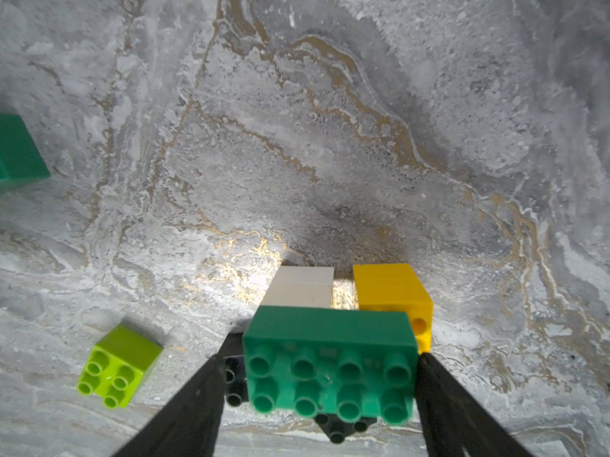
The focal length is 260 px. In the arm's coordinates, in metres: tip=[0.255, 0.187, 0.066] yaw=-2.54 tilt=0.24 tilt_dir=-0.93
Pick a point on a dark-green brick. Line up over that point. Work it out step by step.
Dark-green brick: at (328, 356)
Spot straight below the gripper: (325, 369)
Gap right in the image ≈ 0.002 m
Gap up in the image ≈ 0.010 m
Image right, in the arm's axes = (cos(yaw), sin(yaw)) = (cos(-2.54), sin(-2.54)) = (-0.824, -0.566)
Image up, in the arm's axes = (-sin(yaw), cos(yaw)) = (0.566, -0.824)
Move = gap right × image right + gap up × image up = 0.002 × (-0.824, -0.566) + 0.010 × (0.566, -0.824) = (0.004, -0.009) m
Goal = tip + move = (0.255, 0.187) + (0.004, -0.009) = (0.259, 0.178) m
Distance to move = √(0.004² + (-0.009)²) = 0.010 m
Lined up before the move (within 0.02 m)? 0.010 < 0.02, so yes
